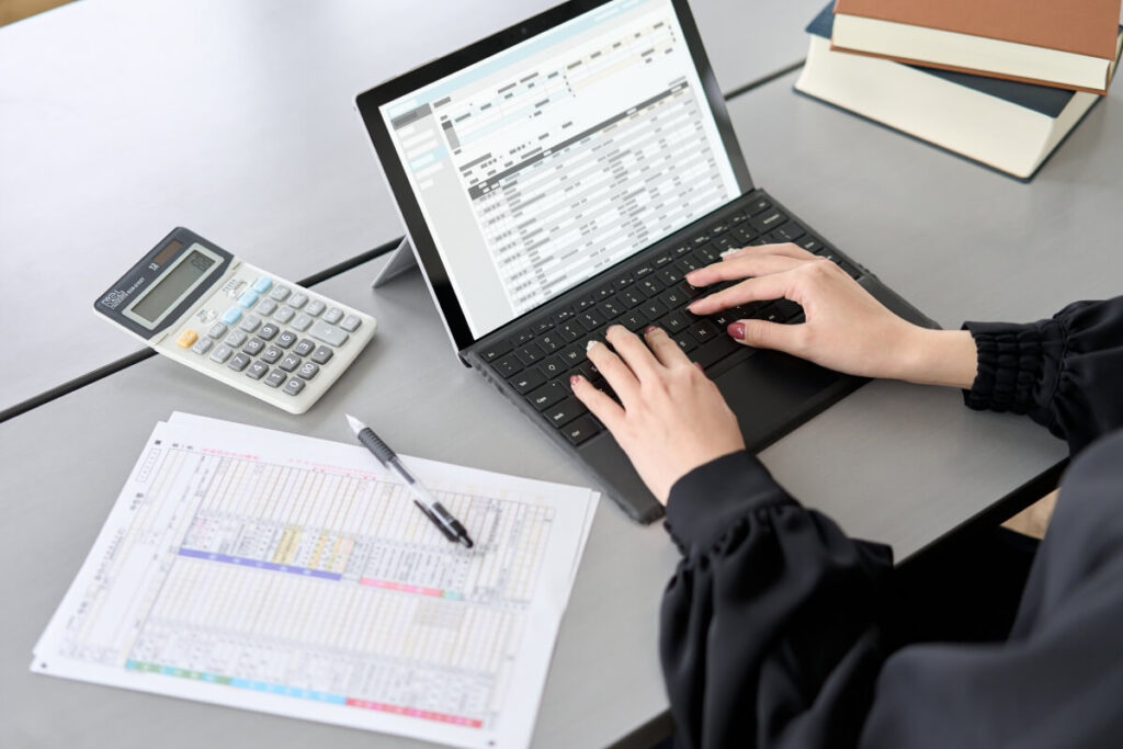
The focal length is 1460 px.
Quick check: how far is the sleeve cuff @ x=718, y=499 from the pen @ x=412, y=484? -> About 19.4 cm.
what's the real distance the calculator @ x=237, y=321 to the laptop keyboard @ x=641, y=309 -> About 27.3 cm.
